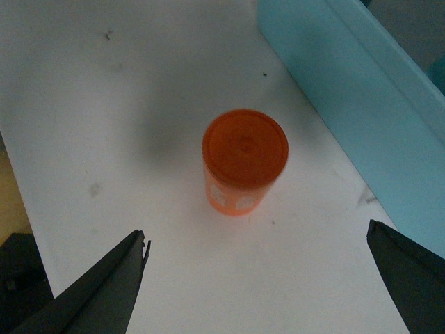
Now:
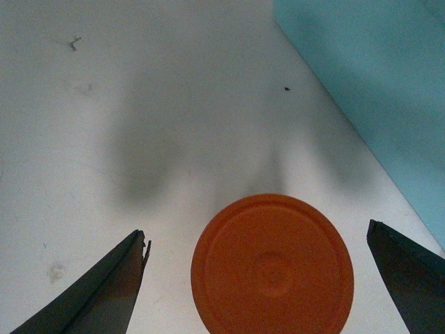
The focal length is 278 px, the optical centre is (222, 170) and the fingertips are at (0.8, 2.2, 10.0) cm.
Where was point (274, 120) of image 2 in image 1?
[255, 96]
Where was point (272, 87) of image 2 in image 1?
[254, 73]
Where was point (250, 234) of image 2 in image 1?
[236, 127]
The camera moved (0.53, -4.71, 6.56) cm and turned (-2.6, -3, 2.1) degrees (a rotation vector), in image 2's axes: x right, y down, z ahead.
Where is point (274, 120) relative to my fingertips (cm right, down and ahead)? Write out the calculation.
Match in image 1: (255, 96)
Lens distortion: small
With the camera's turn undone = (255, 96) rotated by (2.6, 3, -2.1) degrees = (267, 80)
Parallax in y = 80 - 120 = -40 px
Pixels from centre = 80 - 170 = -90 px
Depth = (focal length * move down - pixels from centre * move ahead) / parallax = (278 * (-4.71) - (-90) * 6.56) / (-40) = (-1309.38 - (-590.4)) / (-40) = -718.98 / (-40) = 18.0 cm
Right of the camera = (x - centre x) * depth / focal length = (274 - 222) * 18.0 / 278 = 3.4 cm
Down from the camera = (y - centre y) * depth / focal length = (120 - 170) * 18.0 / 278 = -3.2 cm
Offset = (right, down, depth) - fingertips = (3.4, -3.2, 18.0) - (0.8, 2.2, 10.0) = (2.6, -5.4, 8.0) cm
Between the fingers? no
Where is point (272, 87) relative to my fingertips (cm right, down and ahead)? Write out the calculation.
Match in image 1: (254, 73)
Lens distortion: small
With the camera's turn undone = (254, 73) rotated by (2.6, 3, -2.1) degrees = (266, 56)
Parallax in y = 56 - 87 = -31 px
Pixels from centre = 56 - 170 = -114 px
Depth = (focal length * move down - pixels from centre * move ahead) / parallax = (278 * (-4.71) - (-114) * 6.56) / (-31) = (-1309.38 - (-747.84)) / (-31) = -561.54 / (-31) = 18.1 cm
Right of the camera = (x - centre x) * depth / focal length = (272 - 222) * 18.1 / 278 = 3.3 cm
Down from the camera = (y - centre y) * depth / focal length = (87 - 170) * 18.1 / 278 = -5.4 cm
Offset = (right, down, depth) - fingertips = (3.3, -5.4, 18.1) - (0.8, 2.2, 10.0) = (2.5, -7.6, 8.1) cm
Between the fingers? no
